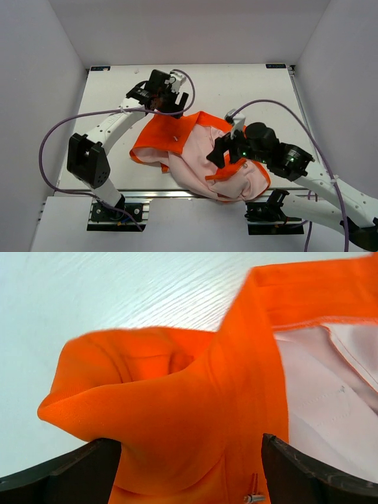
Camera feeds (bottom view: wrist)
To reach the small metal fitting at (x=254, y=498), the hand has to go right.
